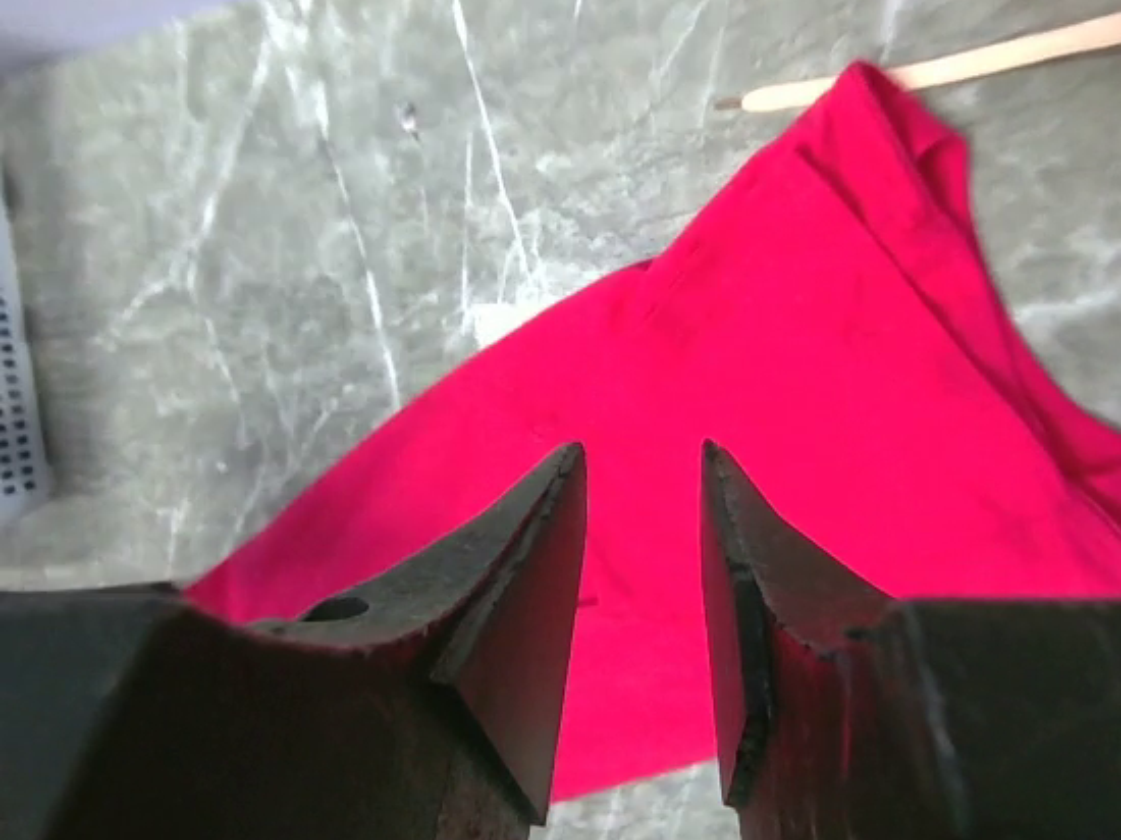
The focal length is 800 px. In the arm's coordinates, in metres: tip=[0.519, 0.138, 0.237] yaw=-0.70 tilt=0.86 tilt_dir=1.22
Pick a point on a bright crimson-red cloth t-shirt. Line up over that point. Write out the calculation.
Bright crimson-red cloth t-shirt: pixel (822, 329)
Going straight down, the gripper lands at: (847, 371)
Offset right in the picture ≈ -0.010 m
Offset up in the picture ≈ 0.018 m
Picture right, in the arm's axes = (cos(yaw), sin(yaw)) = (cos(-0.70), sin(-0.70)) = (0.765, -0.644)
Picture up, in the arm's axes = (-sin(yaw), cos(yaw)) = (0.644, 0.765)
Move = offset right * picture right + offset up * picture up = -0.010 * (0.765, -0.644) + 0.018 * (0.644, 0.765) = (0.004, 0.020) m
New position = tip + move = (0.519, 0.138) + (0.004, 0.020) = (0.523, 0.158) m
Length of the move = sqrt(0.004^2 + 0.020^2) = 0.02040 m
Already lined up (within 0.02 m)? 0.02040 >= 0.02, so no
